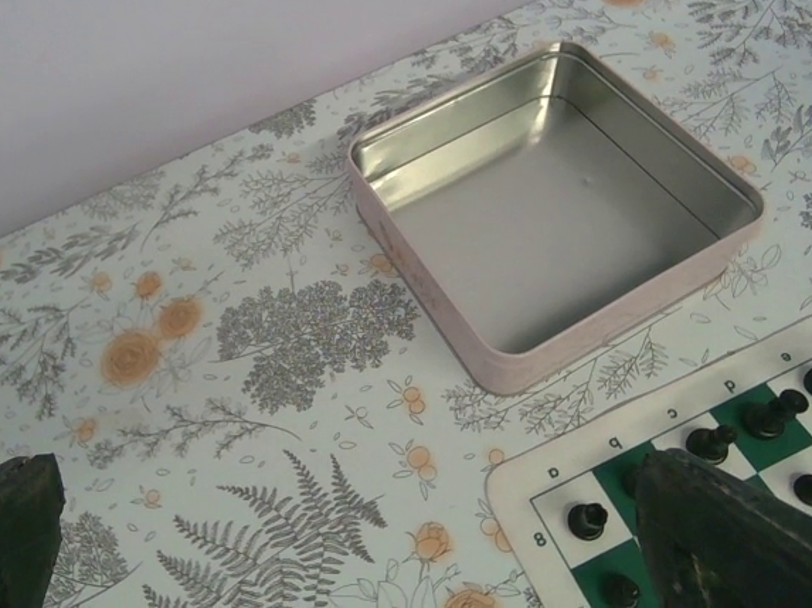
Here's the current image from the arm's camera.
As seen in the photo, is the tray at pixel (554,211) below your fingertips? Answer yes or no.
No.

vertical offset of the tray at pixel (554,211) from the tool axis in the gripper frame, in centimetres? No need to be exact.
You'd move 7 cm down.

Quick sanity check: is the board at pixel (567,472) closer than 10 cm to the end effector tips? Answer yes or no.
No

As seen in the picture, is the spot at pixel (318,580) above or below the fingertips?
In the picture, the spot at pixel (318,580) is below the fingertips.

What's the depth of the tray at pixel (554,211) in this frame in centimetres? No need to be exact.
Somewhere near 42 cm.

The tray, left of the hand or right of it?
The tray? right.

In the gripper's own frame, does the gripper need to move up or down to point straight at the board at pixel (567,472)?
Shift down.

